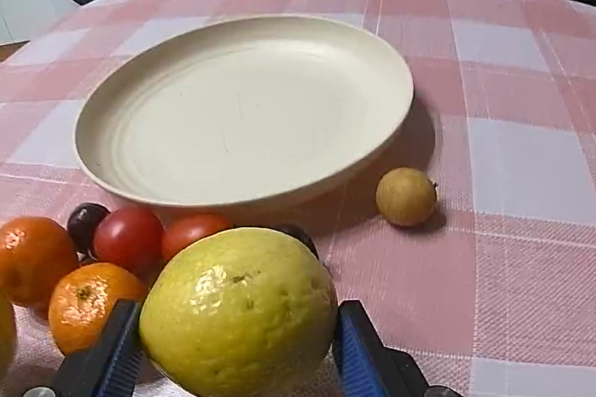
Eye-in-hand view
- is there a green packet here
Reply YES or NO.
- NO
- At which pixel can you see the table, and how far away, in millimeters? It may not be in the frame, in which case answer 'NOT_FOUND'.
- (581,209), 171 mm
- Locate an empty cream plate and estimate the distance from the camera (millimeters). It may not be in the frame, in which case answer 'NOT_FOUND'.
- (246,106), 270 mm
